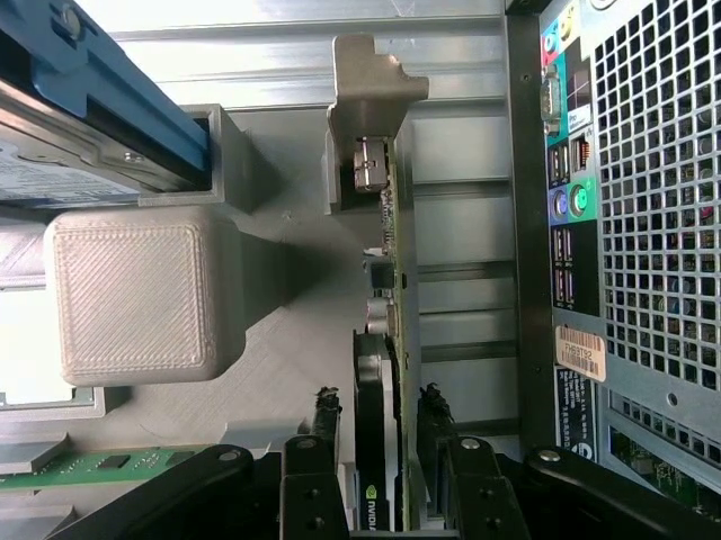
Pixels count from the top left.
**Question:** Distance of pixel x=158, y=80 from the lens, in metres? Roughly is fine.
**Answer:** 0.21m

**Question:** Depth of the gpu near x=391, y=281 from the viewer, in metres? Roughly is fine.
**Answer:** 0.13m

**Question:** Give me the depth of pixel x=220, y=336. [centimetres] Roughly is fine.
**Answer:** 7cm

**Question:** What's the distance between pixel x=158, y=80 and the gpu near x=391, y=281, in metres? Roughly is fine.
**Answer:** 0.16m

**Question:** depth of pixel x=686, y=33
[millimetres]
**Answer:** 118mm

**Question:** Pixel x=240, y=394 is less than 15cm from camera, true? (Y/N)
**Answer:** N

